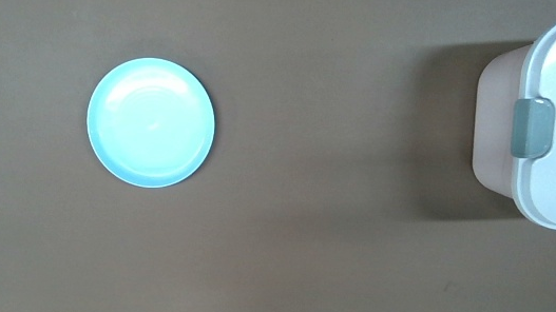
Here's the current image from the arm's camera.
closest between the blue plate @ [150, 122] and the box @ [530, 136]:
box
the blue plate @ [150, 122] width, estimated (centimeters):
18.7
